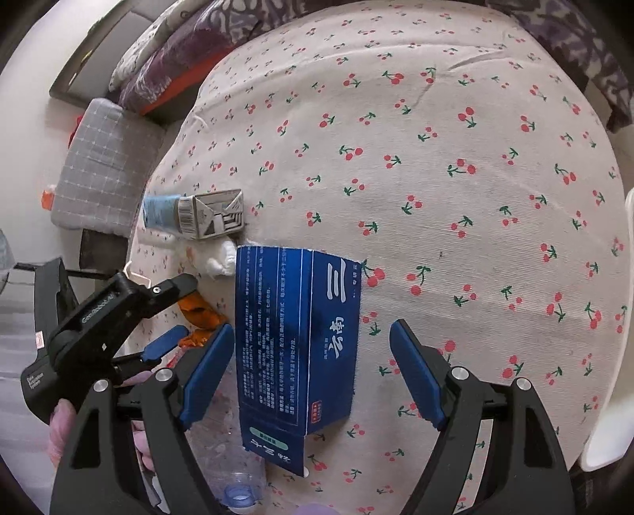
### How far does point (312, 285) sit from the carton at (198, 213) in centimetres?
10.0 centimetres

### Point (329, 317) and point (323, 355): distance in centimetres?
2.1 centimetres

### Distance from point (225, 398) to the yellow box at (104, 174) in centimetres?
Yellow box not found

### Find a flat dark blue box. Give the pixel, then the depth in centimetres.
(293, 341), 11.8 centimetres

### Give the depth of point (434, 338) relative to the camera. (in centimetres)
12.1 centimetres

